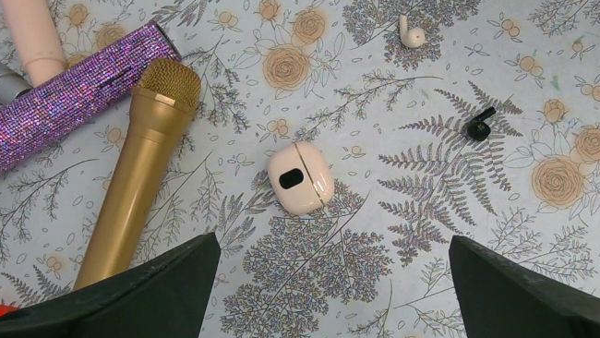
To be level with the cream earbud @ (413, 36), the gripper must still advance 0.219 m.
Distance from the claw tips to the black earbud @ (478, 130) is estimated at 0.205 m.
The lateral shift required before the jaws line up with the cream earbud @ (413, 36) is 0.062 m to the right.
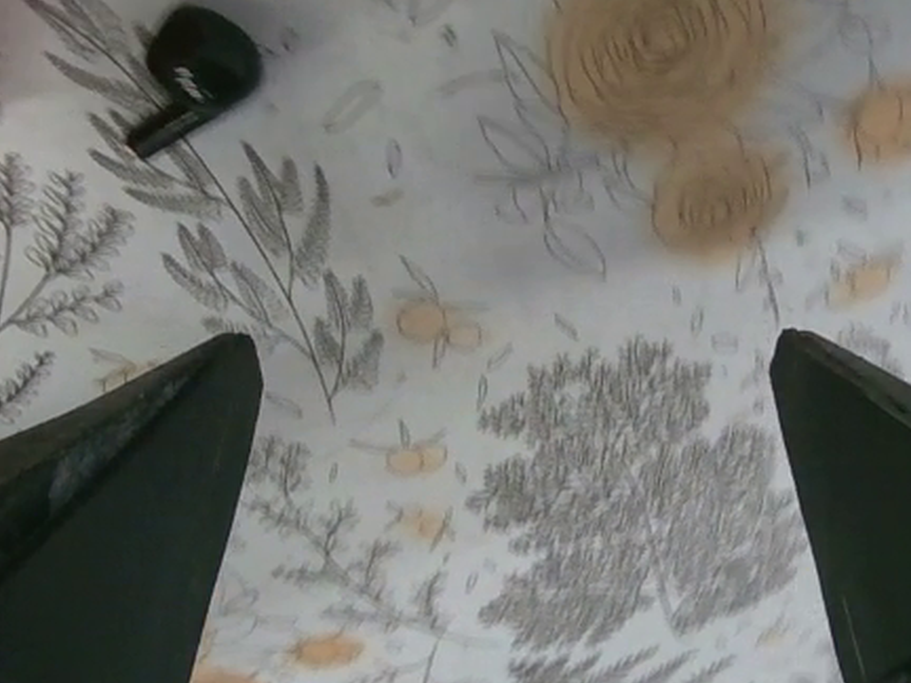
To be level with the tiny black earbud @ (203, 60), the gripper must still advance 0.032 m.
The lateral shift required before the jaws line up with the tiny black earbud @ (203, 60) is 0.049 m to the left.
